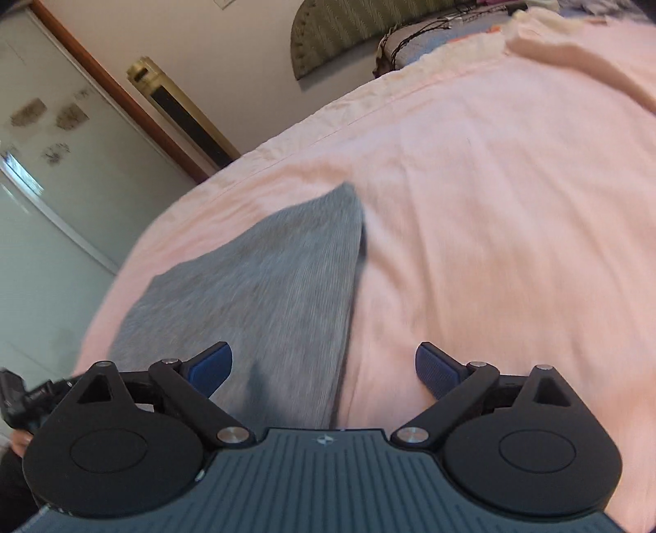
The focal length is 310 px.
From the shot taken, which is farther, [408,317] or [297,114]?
[297,114]

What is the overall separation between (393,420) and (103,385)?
13.4 centimetres

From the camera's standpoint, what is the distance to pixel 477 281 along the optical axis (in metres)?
0.17

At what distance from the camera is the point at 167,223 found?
2.309 ft

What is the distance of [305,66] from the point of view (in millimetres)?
1101

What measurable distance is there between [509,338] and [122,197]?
1447 mm

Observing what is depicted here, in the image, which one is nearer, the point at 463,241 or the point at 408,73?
the point at 463,241

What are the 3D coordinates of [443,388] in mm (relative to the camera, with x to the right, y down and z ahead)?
(45, 44, 108)

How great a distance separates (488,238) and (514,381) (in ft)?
0.41

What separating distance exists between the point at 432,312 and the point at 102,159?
4.861 feet

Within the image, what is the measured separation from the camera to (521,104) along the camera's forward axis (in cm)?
23.4

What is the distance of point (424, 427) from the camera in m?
0.06

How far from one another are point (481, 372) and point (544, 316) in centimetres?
8.3

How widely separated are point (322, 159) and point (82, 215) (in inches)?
42.84

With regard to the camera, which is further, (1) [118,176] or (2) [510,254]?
(1) [118,176]

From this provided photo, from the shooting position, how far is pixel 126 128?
1.18 m

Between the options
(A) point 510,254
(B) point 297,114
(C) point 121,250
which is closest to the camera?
(A) point 510,254

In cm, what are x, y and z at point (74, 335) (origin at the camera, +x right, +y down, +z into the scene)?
(-85.2, 20.3, 73.5)

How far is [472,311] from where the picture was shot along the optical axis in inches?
6.33

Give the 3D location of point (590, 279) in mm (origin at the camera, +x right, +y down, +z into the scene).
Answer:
(147, 3, 125)

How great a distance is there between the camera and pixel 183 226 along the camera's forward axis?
0.58 metres

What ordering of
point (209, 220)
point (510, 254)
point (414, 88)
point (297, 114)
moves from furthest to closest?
point (297, 114), point (209, 220), point (414, 88), point (510, 254)

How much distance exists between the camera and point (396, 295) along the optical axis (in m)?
0.19
